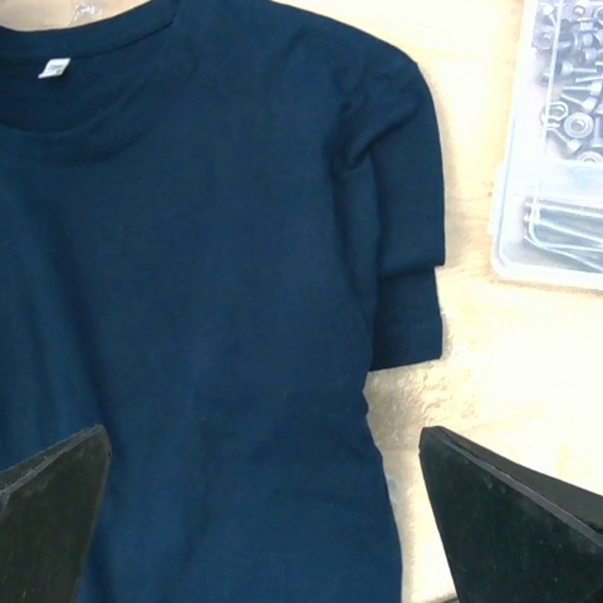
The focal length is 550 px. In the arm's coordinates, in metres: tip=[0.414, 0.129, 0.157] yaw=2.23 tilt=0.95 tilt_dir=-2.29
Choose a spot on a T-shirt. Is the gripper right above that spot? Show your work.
T-shirt: at (108, 251)
Spot straight below the gripper: (334, 428)
Gap right in the image ≈ -0.131 m
Gap up in the image ≈ 0.103 m
Image right, in the arm's axes = (cos(yaw), sin(yaw)) = (cos(2.23), sin(2.23)) = (-0.612, 0.790)
Image up, in the arm's axes = (-sin(yaw), cos(yaw)) = (-0.790, -0.612)
Move = gap right * image right + gap up * image up = -0.131 * (-0.612, 0.790) + 0.103 * (-0.790, -0.612) = (-0.001, -0.167) m
Target = tip + move = (0.414, 0.129) + (-0.001, -0.167) = (0.413, -0.038) m
Length of the move = sqrt((-0.001)^2 + (-0.167)^2) = 0.167 m
Lined up (within 0.02 m)? 0.167 >= 0.02, so no
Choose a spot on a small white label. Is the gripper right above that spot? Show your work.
Small white label: at (55, 67)
Spot straight below the gripper: (334, 428)
Gap right in the image ≈ -0.171 m
Gap up in the image ≈ 0.228 m
Image right, in the arm's axes = (cos(yaw), sin(yaw)) = (cos(2.23), sin(2.23)) = (-0.612, 0.790)
Image up, in the arm's axes = (-sin(yaw), cos(yaw)) = (-0.790, -0.612)
Move = gap right * image right + gap up * image up = -0.171 * (-0.612, 0.790) + 0.228 * (-0.790, -0.612) = (-0.075, -0.275) m
Target = tip + move = (0.414, 0.129) + (-0.075, -0.275) = (0.339, -0.146) m
Length of the move = sqrt((-0.075)^2 + (-0.275)^2) = 0.285 m
Lined up (within 0.02 m)? 0.285 >= 0.02, so no
